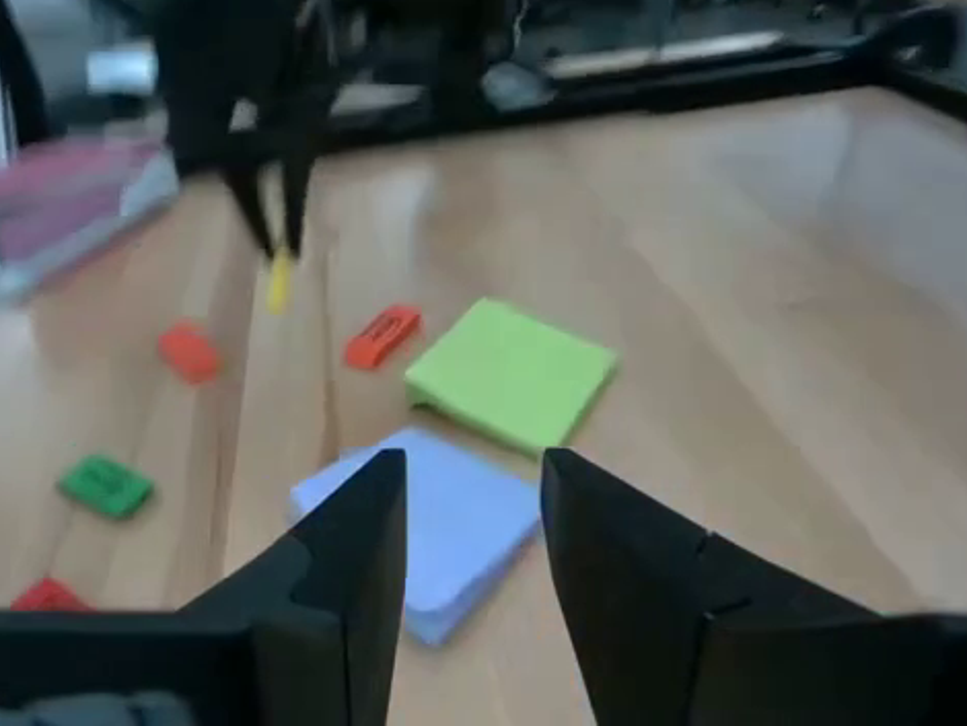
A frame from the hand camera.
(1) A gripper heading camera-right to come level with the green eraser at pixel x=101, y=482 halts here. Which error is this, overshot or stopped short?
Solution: overshot
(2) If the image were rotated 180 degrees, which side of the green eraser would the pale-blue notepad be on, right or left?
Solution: left
